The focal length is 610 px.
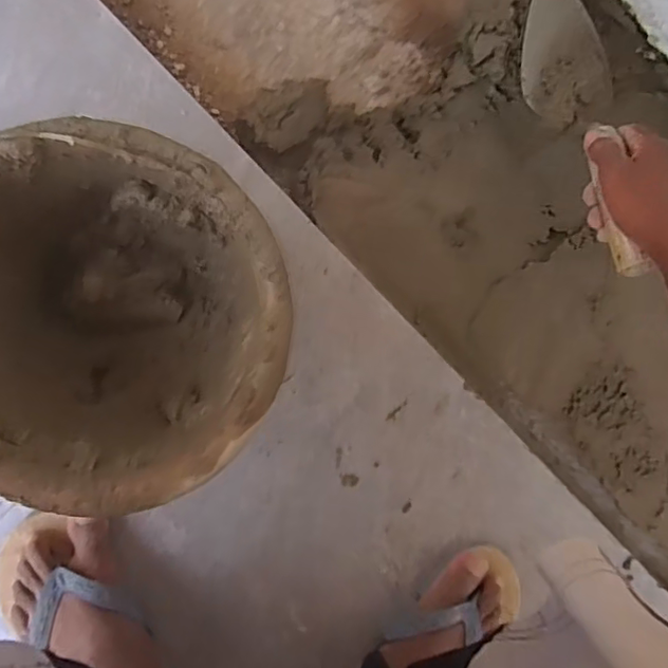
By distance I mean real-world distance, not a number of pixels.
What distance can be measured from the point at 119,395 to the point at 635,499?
1.752ft

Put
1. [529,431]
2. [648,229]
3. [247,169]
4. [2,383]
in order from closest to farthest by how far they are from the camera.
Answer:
1. [648,229]
2. [2,383]
3. [247,169]
4. [529,431]

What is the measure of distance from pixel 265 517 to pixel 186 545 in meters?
0.08

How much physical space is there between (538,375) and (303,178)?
31.1cm

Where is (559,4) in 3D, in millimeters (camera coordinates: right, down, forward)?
(210, -306, 535)

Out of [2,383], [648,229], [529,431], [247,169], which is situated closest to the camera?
[648,229]

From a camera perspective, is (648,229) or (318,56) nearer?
(648,229)

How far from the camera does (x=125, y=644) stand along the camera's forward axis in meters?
0.57

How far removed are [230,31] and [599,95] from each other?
364 millimetres

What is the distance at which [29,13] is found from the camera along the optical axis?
54.4 cm

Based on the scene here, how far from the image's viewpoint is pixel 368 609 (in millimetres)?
626

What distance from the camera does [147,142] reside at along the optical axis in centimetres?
41.0

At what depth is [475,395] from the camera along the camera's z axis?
24.17 inches

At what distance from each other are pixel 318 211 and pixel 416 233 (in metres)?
0.10

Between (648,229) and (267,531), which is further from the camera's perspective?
(267,531)

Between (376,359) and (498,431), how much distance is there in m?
0.15

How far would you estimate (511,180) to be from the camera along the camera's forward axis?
59.9 cm

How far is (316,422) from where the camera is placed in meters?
0.60

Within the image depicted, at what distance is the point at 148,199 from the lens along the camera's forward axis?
0.45 metres

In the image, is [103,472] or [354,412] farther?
[354,412]

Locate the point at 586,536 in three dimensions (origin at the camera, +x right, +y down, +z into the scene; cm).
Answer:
(26.0, 20.7, 62.4)

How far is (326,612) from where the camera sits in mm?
626

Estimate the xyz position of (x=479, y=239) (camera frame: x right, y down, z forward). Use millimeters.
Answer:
(148, -96, 600)
